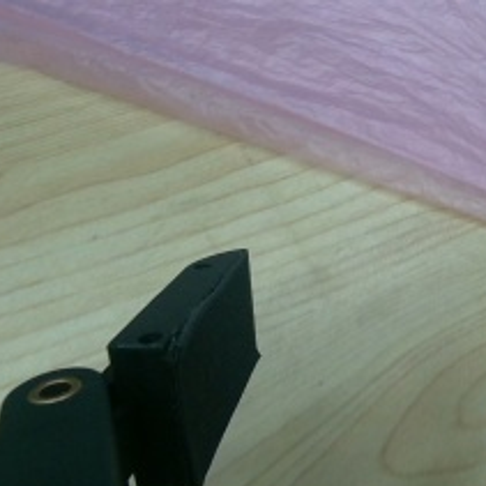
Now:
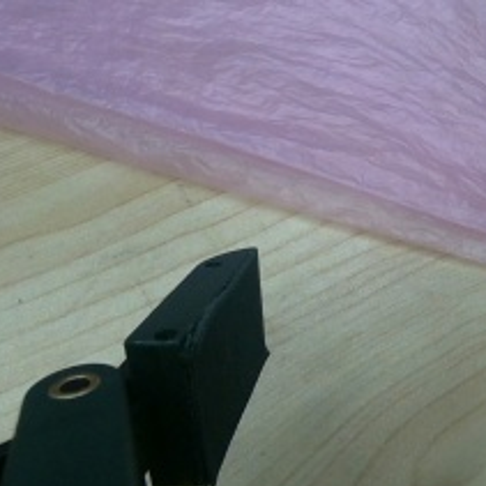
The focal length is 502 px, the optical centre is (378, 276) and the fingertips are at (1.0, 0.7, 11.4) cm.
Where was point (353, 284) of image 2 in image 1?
[402, 242]
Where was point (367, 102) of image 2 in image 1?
[416, 83]
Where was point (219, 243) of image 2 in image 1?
[279, 198]
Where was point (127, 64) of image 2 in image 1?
[194, 34]
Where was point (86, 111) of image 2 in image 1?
[158, 72]
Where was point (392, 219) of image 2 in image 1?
[440, 188]
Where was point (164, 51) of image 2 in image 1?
[228, 25]
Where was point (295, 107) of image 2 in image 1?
[351, 82]
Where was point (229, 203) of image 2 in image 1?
[288, 164]
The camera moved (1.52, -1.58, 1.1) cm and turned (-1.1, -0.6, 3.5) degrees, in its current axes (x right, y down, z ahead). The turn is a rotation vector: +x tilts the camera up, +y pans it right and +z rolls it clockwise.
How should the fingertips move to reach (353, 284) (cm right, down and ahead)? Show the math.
Same point in image 1: (402, 242)
Lens distortion: small
Without the rotation = (402, 242) rotated by (1.1, 0.6, -3.5) degrees = (405, 231)
Parallax in y = 231 - 284 = -53 px
Pixels from centre = 231 - 276 = -45 px
Depth = (focal length * move down - pixels from centre * move ahead) / parallax = (502 * (-1.58) - (-45) * 1.1) / (-53) = (-793.16 - (-49.5)) / (-53) = -743.66 / (-53) = 14.0 cm
Right of the camera = (x - centre x) * depth / focal length = (353 - 378) * 14.0 / 502 = -0.7 cm
Down from the camera = (y - centre y) * depth / focal length = (284 - 276) * 14.0 / 502 = 0.2 cm
Offset = (right, down, depth) - fingertips = (-0.7, 0.2, 14.0) - (1.0, 0.7, 11.4) = (-1.7, -0.5, 2.6) cm
If I closed now, would that point be between the fingertips? no
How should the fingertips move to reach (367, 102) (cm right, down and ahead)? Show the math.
Same point in image 1: (416, 83)
Lens distortion: small
Without the rotation = (416, 83) rotated by (1.1, 0.6, -3.5) degrees = (409, 70)
Parallax in x = 409 - 367 = 42 px
Pixels from centre = 409 - 378 = 31 px
Depth = (focal length * move right - pixels from centre * move ahead) / parallax = (502 * 1.52 - 31 * 1.1) / 42 = (763.04 - 34.1) / 42 = 728.94 / 42 = 17.4 cm
Right of the camera = (x - centre x) * depth / focal length = (367 - 378) * 17.4 / 502 = -0.4 cm
Down from the camera = (y - centre y) * depth / focal length = (102 - 276) * 17.4 / 502 = -6.0 cm
Offset = (right, down, depth) - fingertips = (-0.4, -6.0, 17.4) - (1.0, 0.7, 11.4) = (-1.4, -6.7, 6.0) cm
If I closed now, would that point be between the fingertips? no
